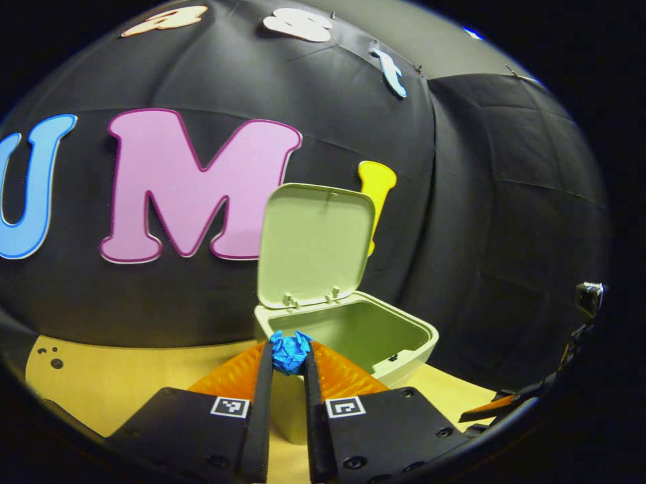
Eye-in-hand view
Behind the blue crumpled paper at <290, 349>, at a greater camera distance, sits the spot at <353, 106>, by 296 millimetres.
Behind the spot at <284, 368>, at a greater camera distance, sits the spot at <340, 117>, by 301 millimetres.
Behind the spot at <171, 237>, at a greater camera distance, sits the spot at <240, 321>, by 155 millimetres.
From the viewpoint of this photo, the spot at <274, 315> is 272 millimetres away.
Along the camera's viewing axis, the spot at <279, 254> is 276 millimetres out.
